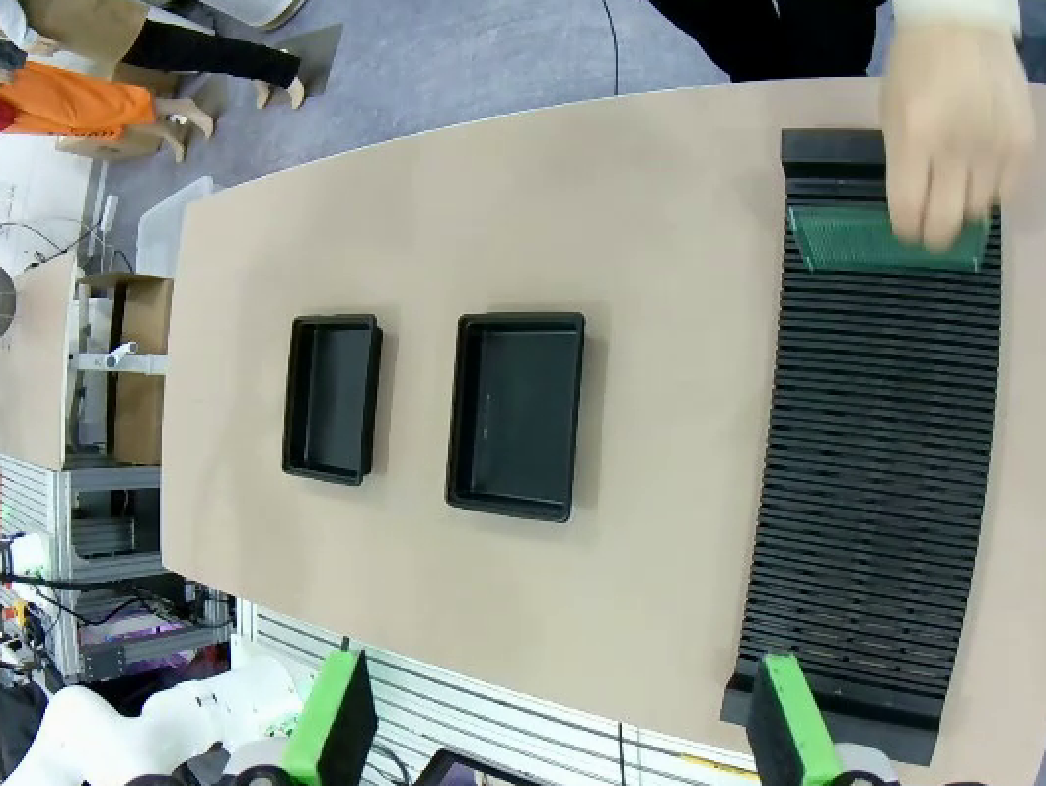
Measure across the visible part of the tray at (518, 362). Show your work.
Actual size ≈ 19.0 cm
Opposite edges: (507, 514), (522, 313)
Size in the image = √((522 − 507)² + (514 − 313)²) = 202 px
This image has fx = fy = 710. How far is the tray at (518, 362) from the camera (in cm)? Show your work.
Depth = focal length × actual size / size in the image = 710 × 19.0 / 202 = 66.8 cm
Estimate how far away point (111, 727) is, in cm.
78.4
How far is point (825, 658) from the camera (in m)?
0.522
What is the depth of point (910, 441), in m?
0.487
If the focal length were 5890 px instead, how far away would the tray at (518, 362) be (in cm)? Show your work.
Depth = focal length × actual size / size in the image = 5890 × 19.0 / 202 = 554.0 cm
